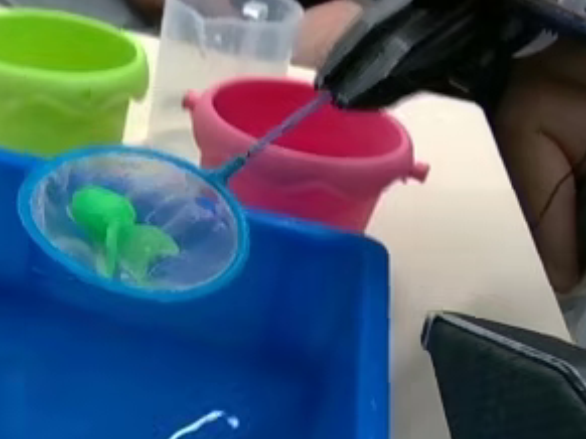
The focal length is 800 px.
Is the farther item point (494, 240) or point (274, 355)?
point (494, 240)

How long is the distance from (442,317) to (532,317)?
40.1 cm

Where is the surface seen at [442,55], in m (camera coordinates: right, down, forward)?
(0.056, -0.064, 0.331)

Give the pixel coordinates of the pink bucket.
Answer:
[299,150]

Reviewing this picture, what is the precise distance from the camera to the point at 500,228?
58.1 cm

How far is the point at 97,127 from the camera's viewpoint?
44.4 cm

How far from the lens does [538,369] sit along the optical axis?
0.267 ft

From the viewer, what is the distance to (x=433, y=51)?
329 millimetres

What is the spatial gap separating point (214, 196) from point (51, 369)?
0.387 ft

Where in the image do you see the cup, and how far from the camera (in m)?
(218, 31), 0.520 m

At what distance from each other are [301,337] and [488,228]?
260mm

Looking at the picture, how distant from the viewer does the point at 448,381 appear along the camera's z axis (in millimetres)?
102

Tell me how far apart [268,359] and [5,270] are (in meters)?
0.13

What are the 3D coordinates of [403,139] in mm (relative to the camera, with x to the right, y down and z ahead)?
(57, -42, 447)

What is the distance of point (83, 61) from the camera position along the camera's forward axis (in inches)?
20.11

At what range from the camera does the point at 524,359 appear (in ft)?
0.28

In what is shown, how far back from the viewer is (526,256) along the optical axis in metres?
0.55
